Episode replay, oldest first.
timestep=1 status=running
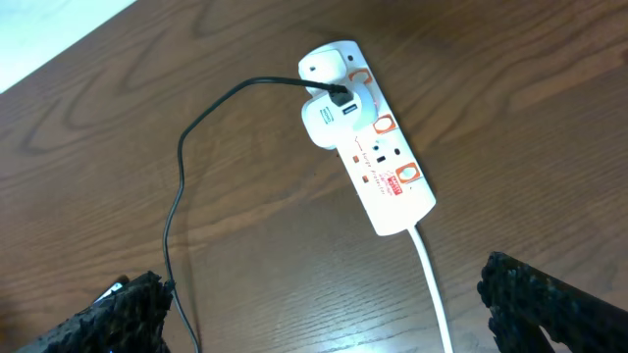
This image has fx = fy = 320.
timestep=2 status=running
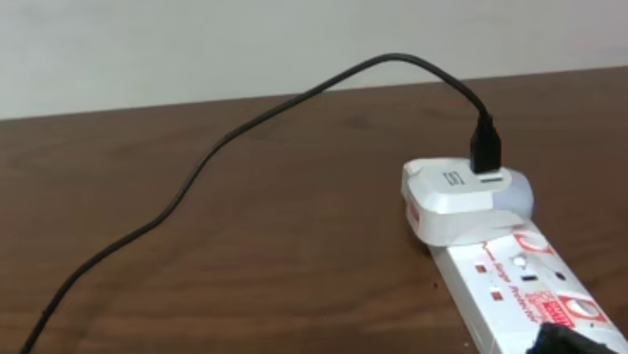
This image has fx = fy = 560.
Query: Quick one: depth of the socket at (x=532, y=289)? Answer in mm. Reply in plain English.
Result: The distance from the camera to the socket at (x=532, y=289) is 314 millimeters.
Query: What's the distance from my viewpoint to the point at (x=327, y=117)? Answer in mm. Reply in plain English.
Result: From the lens, the point at (x=327, y=117) is about 563 millimeters away.
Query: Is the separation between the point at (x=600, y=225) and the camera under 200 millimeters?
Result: No.
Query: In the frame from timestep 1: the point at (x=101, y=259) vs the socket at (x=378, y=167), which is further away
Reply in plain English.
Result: Of the point at (x=101, y=259) and the socket at (x=378, y=167), the one with the larger depth is the point at (x=101, y=259).
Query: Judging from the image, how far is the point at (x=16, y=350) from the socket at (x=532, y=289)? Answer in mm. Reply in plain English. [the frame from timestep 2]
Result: A string stretched from the point at (x=16, y=350) to the socket at (x=532, y=289) would measure 296 millimeters.
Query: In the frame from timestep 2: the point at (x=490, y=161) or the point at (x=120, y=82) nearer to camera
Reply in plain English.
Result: Of the point at (x=120, y=82) and the point at (x=490, y=161), the one nearer the lens is the point at (x=490, y=161).
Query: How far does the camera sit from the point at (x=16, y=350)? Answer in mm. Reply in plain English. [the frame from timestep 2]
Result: The depth of the point at (x=16, y=350) is 309 millimeters.
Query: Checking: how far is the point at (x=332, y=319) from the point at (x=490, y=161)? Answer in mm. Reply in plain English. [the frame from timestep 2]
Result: The segment joining the point at (x=332, y=319) and the point at (x=490, y=161) has a length of 133 millimeters.
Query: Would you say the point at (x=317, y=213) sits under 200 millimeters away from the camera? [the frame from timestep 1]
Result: No.
